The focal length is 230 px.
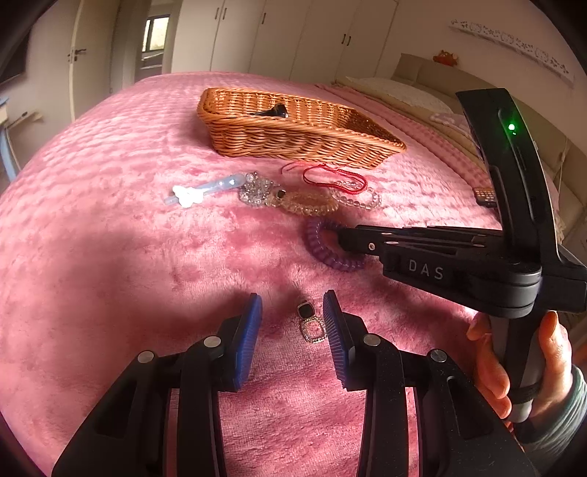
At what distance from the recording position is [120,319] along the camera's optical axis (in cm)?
9.6

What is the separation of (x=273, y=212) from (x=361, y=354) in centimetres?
14.2

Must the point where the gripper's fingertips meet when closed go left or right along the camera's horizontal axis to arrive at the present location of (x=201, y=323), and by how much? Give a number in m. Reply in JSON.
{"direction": "left", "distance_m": 0.050}

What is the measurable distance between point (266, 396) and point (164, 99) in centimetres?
63.0

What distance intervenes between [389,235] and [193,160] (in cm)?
21.5

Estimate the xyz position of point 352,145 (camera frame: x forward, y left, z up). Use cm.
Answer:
(26.5, -7.6, 12.6)

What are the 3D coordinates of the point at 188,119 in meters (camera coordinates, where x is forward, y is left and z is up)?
(0.321, 0.185, 0.217)

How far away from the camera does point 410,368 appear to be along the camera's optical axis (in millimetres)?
64

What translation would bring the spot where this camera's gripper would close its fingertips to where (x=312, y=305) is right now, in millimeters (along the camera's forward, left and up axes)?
(5, -12, -4)

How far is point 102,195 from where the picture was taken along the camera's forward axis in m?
0.155

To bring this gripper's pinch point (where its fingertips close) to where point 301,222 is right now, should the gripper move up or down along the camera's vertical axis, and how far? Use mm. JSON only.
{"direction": "up", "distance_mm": 51}

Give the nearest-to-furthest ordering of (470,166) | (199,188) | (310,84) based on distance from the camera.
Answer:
(199,188), (470,166), (310,84)

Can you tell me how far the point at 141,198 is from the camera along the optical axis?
0.165 metres

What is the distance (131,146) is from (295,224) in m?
0.250

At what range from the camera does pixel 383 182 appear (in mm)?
304

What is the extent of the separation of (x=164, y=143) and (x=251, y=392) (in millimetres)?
295

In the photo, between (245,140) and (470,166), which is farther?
(470,166)

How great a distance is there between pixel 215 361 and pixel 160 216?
13.4 centimetres

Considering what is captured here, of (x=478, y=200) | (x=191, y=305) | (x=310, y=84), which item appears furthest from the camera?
(x=310, y=84)

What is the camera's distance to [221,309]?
0.395ft

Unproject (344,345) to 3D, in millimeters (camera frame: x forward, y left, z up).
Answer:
(76, -19, -38)

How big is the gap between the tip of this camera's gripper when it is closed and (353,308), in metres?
0.042

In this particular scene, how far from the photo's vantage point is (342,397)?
0.325 ft

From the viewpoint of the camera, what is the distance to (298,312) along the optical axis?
13.1 centimetres

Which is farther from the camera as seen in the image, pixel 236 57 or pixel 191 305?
pixel 236 57

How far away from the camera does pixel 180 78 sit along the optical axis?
74.7cm

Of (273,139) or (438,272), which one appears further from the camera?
(273,139)
